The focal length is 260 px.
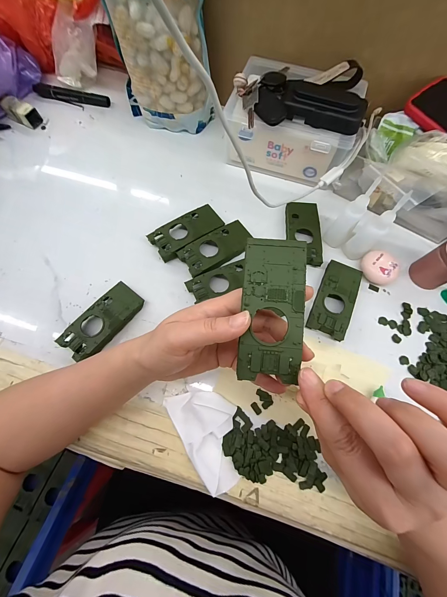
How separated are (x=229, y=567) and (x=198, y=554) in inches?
1.18

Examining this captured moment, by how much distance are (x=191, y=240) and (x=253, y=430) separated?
25.2cm

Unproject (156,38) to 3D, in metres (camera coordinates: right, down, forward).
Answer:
(-0.089, -0.342, 0.337)

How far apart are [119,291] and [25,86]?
458 mm

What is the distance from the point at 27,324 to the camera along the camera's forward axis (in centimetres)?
33.6

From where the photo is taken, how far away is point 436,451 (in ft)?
0.382

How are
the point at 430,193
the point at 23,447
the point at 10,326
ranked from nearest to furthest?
the point at 23,447 → the point at 430,193 → the point at 10,326

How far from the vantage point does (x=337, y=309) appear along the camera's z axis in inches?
12.74

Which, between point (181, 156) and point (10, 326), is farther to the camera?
point (181, 156)

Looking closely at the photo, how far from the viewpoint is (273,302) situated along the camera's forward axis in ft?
0.614

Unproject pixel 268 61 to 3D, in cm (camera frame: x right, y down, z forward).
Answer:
(6.7, -35.6, 38.5)

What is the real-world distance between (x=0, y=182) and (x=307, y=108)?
0.464m

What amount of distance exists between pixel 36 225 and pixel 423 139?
0.536 meters

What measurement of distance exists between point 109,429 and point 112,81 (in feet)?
1.968

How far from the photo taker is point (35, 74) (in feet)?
1.552

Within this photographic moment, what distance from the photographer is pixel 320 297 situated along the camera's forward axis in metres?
0.330

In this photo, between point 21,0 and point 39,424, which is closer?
point 39,424

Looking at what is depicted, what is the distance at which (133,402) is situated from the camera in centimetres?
30.0

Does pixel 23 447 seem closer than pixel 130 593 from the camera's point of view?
No

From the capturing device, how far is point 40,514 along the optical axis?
0.432 meters

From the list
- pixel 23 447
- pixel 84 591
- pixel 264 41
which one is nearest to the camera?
pixel 84 591

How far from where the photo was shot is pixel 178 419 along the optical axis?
0.290m

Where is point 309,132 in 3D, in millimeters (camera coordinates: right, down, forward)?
(113, -218, 337)
